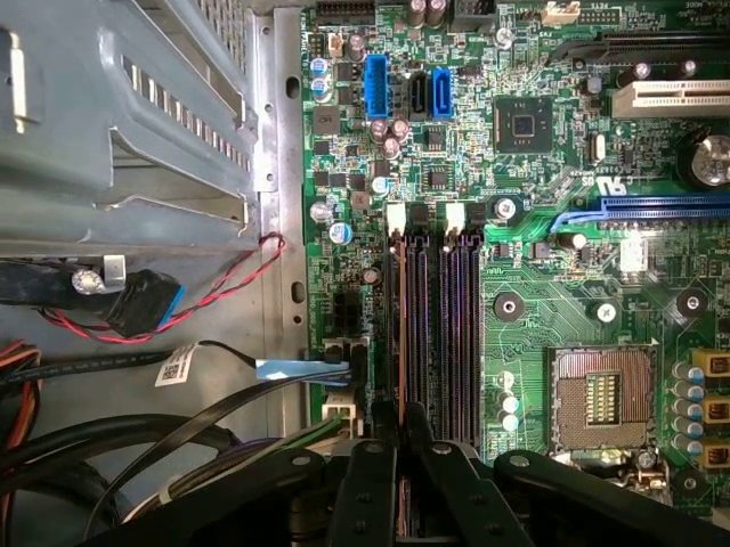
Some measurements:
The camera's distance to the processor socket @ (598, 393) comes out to 18.2 cm.
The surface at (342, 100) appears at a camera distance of 17.4 cm.
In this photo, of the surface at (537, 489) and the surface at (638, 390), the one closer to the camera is the surface at (537, 489).
